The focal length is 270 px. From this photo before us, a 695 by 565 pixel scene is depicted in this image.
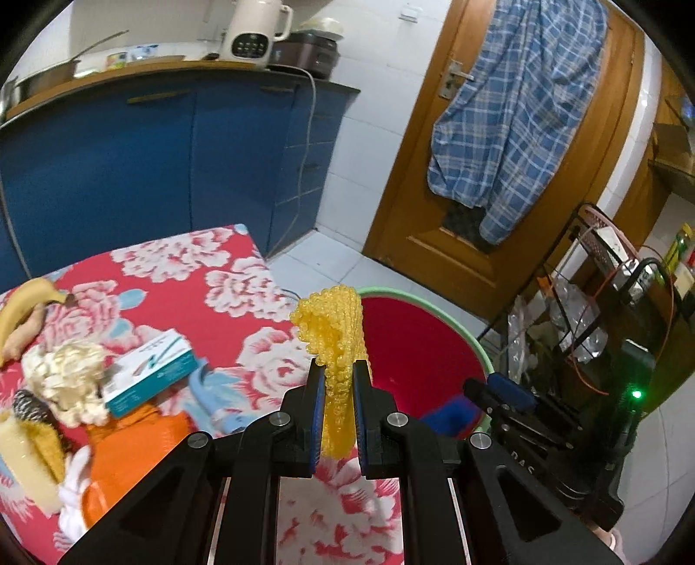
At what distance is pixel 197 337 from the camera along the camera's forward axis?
232 millimetres

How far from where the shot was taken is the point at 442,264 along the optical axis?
3.912ft

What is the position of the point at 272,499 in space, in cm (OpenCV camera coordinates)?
(-1.6, 4.6, 4.7)

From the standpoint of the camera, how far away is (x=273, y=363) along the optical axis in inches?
9.33

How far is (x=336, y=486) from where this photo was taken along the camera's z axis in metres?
0.170

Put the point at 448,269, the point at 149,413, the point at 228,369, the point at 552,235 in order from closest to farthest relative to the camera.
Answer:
the point at 149,413, the point at 228,369, the point at 552,235, the point at 448,269

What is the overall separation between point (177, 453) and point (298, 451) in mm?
35

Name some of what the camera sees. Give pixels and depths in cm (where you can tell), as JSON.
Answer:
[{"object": "yellow foam net", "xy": [336, 334]}, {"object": "yellow sponge", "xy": [21, 452]}, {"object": "teal box", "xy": [152, 373], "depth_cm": 15.9}, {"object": "banana", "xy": [21, 304]}, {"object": "red flowered table", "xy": [243, 287], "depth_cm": 29.4}, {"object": "orange bag", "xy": [126, 452]}]

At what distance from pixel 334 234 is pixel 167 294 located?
1.201m

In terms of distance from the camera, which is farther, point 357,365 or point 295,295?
point 295,295

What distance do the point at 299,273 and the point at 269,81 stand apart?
79.3 centimetres

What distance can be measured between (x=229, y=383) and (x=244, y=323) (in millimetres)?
70

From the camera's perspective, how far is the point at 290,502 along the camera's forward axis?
0.501ft

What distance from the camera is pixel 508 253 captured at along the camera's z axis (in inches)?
39.44

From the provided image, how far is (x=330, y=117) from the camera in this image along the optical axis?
3.042ft

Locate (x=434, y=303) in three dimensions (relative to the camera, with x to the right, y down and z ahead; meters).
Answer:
(0.450, 0.029, 1.245)

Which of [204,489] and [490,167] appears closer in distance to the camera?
[204,489]

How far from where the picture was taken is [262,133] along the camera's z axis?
0.679 meters
